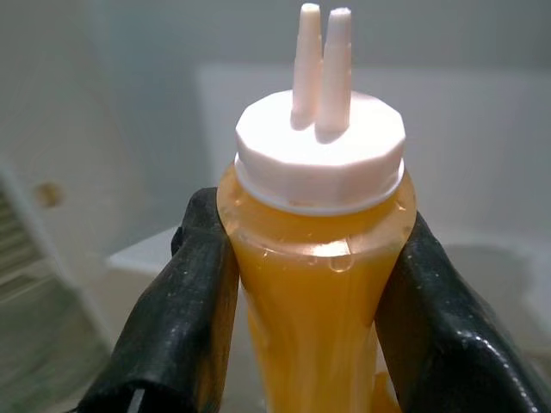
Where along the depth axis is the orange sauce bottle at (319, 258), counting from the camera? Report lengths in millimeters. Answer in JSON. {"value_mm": 62}
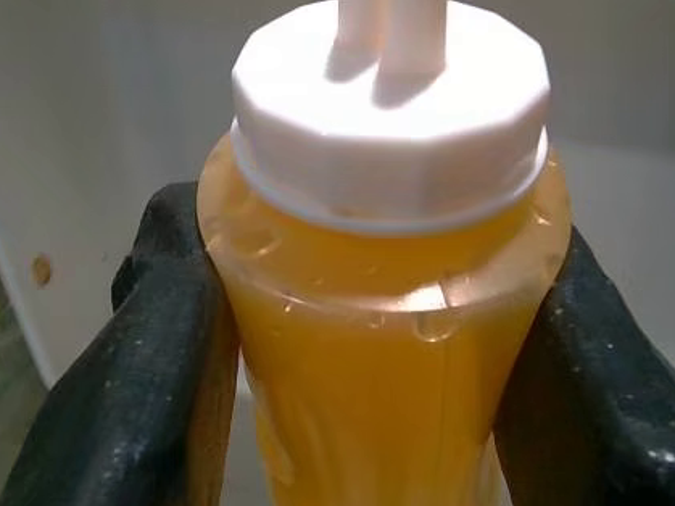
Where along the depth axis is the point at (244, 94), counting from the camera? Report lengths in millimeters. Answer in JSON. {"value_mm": 65}
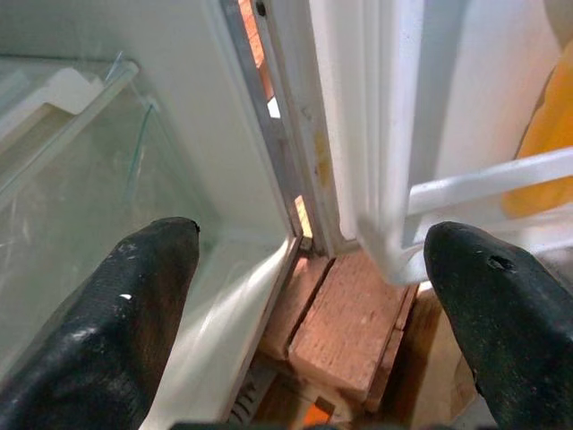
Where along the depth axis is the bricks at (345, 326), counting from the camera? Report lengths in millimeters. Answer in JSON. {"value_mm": 393}
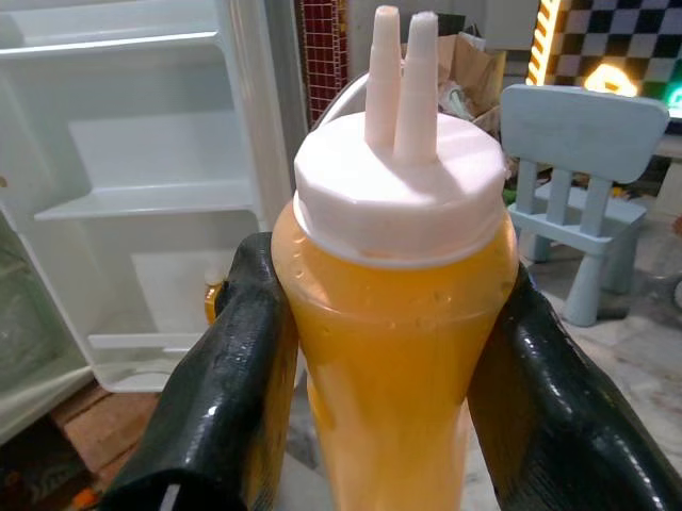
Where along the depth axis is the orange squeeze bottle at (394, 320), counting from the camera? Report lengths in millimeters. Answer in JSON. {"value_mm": 64}
